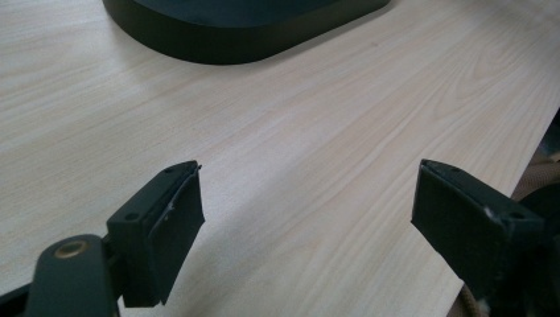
For the point at column 292, row 33 versus the point at column 50, row 127, closer to the camera is the point at column 50, row 127.
For the point at column 382, row 241 versus the point at column 325, row 28, closer to the camera is the point at column 382, row 241.
For the point at column 136, row 171 versus the point at column 175, row 186, closer to the camera is the point at column 175, row 186.
From the lens, the point at column 20, row 20 is about 16.8 cm away.
